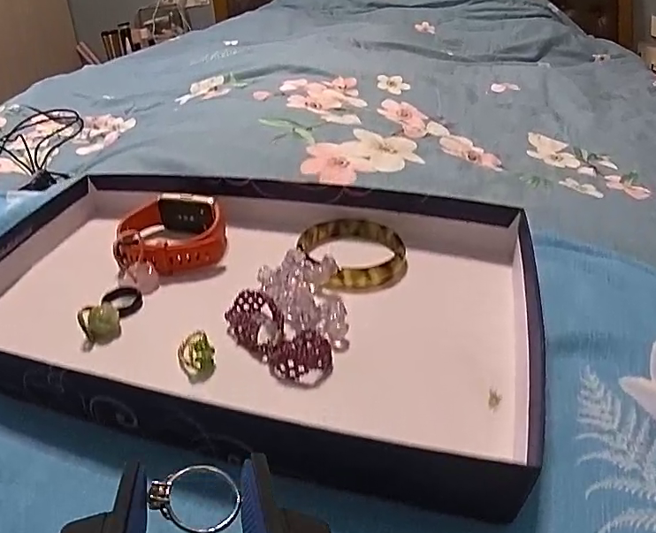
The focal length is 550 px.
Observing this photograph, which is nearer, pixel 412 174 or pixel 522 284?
pixel 522 284

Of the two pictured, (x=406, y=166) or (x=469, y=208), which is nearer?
(x=469, y=208)

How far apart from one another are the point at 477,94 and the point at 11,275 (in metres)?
0.901

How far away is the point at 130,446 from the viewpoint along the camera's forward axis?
0.192m

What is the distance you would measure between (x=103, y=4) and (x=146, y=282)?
2825mm

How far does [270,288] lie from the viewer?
268mm

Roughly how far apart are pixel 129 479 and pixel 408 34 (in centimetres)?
149.2

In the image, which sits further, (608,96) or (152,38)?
(152,38)

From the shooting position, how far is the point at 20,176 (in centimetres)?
74.5

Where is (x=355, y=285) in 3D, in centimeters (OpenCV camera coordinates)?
(1.4, 0.9, 28.1)

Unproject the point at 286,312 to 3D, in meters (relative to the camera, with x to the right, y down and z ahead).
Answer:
(-0.019, 0.021, 0.250)

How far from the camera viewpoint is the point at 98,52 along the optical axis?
8.761 ft

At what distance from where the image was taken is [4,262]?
0.288 m

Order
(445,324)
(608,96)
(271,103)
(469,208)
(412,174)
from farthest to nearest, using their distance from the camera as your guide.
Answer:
(608,96), (271,103), (412,174), (469,208), (445,324)

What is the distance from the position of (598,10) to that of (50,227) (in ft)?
6.981

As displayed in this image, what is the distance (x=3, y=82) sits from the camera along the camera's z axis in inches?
87.57

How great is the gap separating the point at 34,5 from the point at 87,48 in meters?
0.405

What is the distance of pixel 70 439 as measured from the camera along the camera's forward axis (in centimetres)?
19.4

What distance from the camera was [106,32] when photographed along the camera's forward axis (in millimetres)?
2253

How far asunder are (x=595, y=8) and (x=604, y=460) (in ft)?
6.923

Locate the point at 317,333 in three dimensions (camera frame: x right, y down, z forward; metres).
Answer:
(-0.004, 0.029, 0.239)

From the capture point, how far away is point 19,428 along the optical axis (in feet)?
0.646

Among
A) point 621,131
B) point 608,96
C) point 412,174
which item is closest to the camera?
point 412,174
